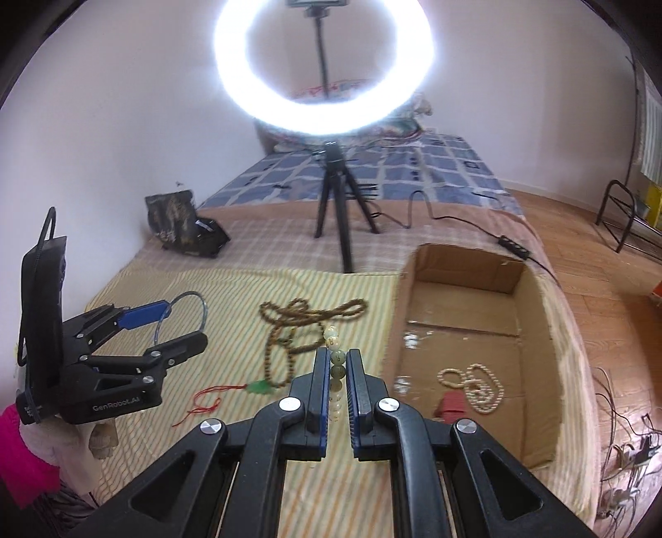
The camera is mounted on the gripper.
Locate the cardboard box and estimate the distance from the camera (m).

column 538, row 331, 0.215 metres

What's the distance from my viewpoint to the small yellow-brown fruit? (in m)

small yellow-brown fruit not found

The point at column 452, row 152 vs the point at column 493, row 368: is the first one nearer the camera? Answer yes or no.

no

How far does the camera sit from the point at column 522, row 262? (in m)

0.266 metres

